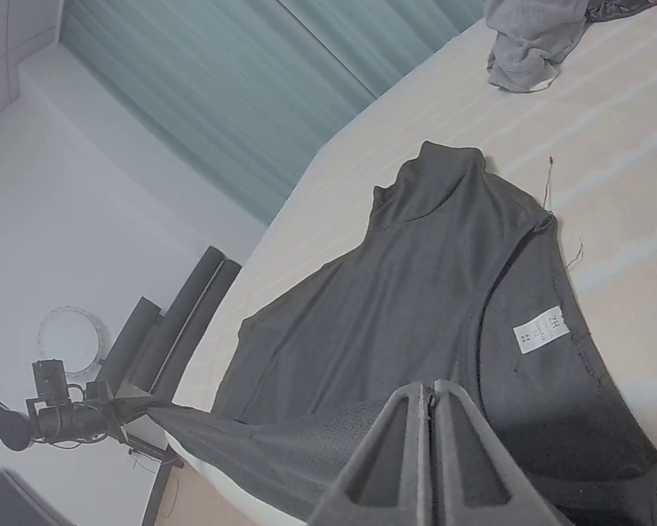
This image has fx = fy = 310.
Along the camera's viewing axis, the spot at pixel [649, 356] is 9.2 cm out.
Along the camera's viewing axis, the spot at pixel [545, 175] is 21.1 cm out.
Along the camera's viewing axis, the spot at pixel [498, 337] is 17.6 cm out.
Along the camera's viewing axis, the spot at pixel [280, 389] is 38.3 cm out.
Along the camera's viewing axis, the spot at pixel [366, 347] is 29.1 cm out.
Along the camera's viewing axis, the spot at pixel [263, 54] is 162.6 cm out.
